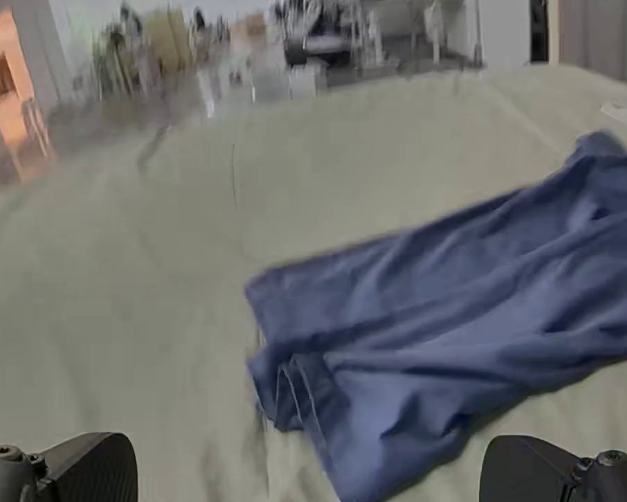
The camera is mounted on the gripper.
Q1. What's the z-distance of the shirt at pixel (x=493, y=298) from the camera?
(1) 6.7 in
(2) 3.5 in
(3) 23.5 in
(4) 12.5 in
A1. 4

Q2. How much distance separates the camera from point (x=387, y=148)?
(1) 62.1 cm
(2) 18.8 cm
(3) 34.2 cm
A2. 1

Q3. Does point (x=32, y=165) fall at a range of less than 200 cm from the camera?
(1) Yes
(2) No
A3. 2

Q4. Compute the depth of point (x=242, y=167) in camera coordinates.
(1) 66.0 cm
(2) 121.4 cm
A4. 1

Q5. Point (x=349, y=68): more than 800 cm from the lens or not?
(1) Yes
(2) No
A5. 2

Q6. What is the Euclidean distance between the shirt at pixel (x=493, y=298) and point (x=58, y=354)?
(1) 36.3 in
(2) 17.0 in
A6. 2

